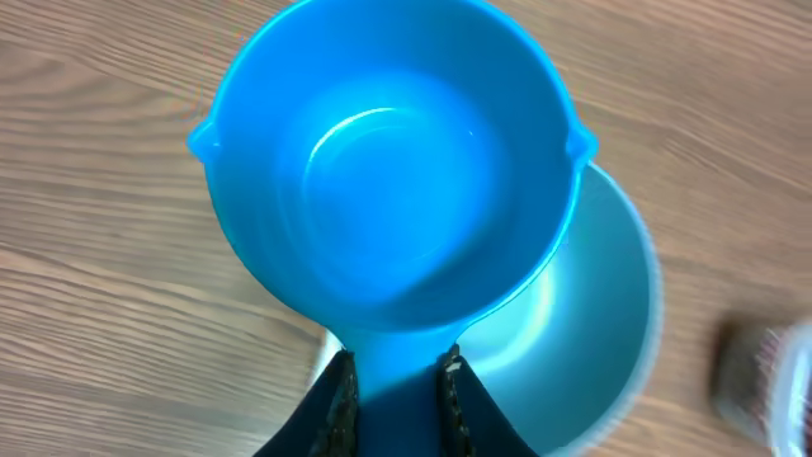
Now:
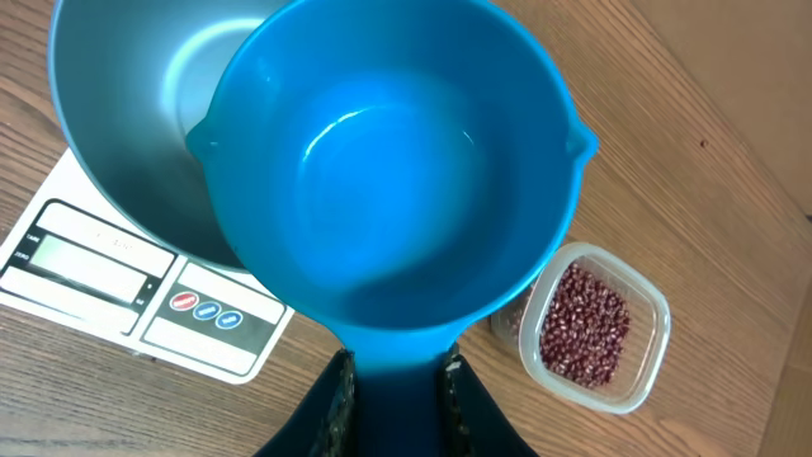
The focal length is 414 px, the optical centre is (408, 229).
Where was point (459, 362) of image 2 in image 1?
on the gripper
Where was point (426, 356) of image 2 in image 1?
moved
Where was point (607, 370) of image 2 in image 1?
out of view
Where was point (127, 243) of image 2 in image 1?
hidden
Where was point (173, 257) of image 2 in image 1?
hidden
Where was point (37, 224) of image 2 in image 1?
hidden
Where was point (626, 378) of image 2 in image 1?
out of view
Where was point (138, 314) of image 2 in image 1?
out of view
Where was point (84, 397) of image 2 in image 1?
out of view
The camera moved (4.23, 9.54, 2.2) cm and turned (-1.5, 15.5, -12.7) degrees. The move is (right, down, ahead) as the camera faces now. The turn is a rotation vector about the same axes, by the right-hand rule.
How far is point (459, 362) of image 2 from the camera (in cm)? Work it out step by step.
Same point in image 1: it moves with the camera, so can't triangulate
Depth ≈ 8.7 cm
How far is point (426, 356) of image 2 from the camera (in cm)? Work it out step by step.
Same point in image 1: it moved, so can't triangulate
Depth ≈ 8.5 cm
